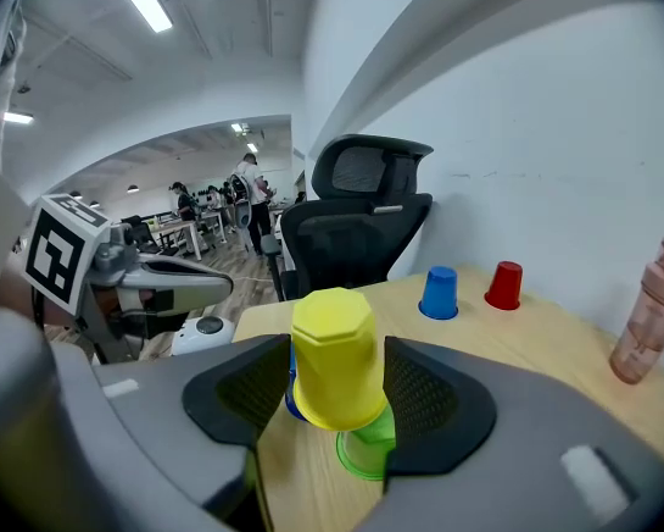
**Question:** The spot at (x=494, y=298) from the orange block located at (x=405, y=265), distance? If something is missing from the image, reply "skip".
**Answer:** skip

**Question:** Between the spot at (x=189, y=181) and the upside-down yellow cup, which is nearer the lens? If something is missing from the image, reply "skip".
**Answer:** the upside-down yellow cup

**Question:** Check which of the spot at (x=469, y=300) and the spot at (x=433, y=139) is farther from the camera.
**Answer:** the spot at (x=433, y=139)

